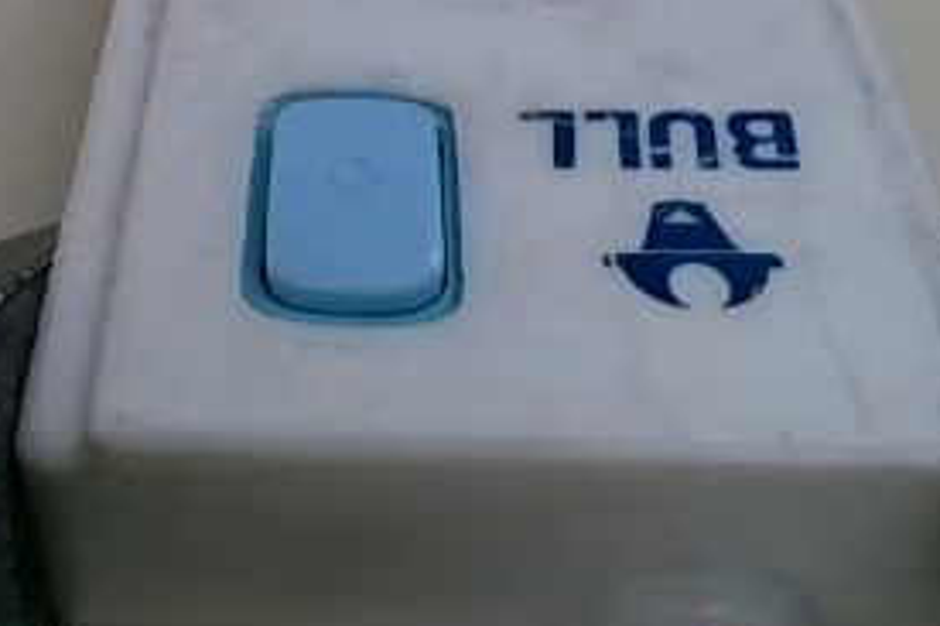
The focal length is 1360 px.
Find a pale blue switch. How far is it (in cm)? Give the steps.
Position in the image: (353, 206)
Edge pixels: (264, 206), (446, 206)
Apparent span = 446 - 264 = 182 px
Real span ≈ 1.1 cm
Distance = focal length · real span / apparent span = 1360 · 1.1 / 182 = 8.2 cm
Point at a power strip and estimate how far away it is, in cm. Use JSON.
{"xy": [514, 193], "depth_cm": 8.7}
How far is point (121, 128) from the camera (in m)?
0.090
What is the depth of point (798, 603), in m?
0.079
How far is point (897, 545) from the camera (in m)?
0.076
